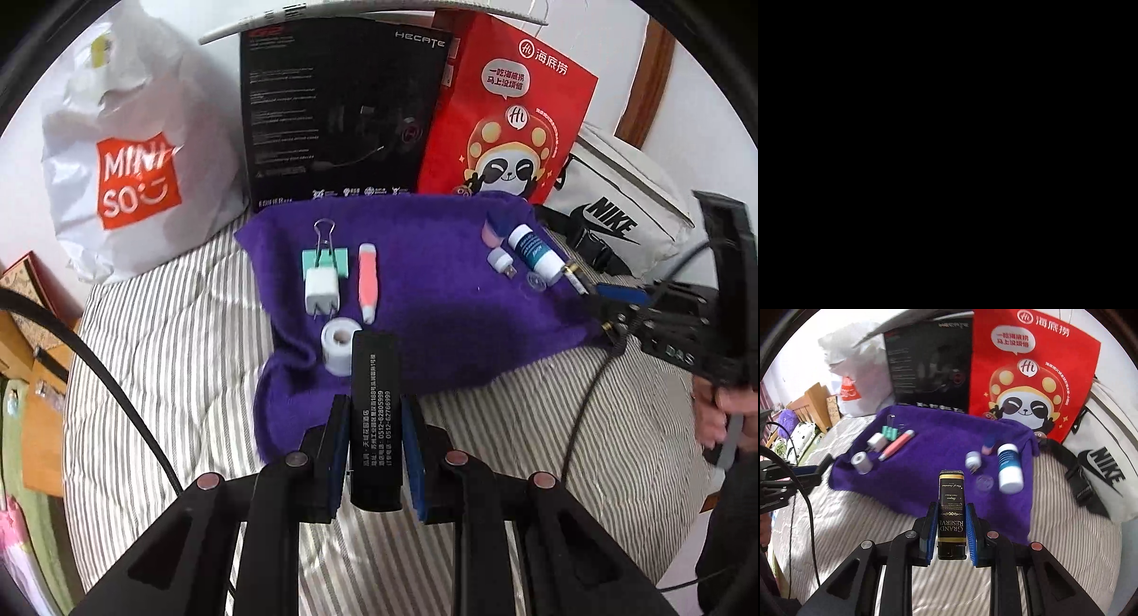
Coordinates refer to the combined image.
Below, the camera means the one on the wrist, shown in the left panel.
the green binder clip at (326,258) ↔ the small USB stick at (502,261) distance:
18.1 cm
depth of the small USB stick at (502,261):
28.1 cm
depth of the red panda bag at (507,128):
26.7 cm
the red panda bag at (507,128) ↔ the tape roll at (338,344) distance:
32.5 cm
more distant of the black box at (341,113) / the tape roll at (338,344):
the black box
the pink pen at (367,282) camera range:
24.9 cm
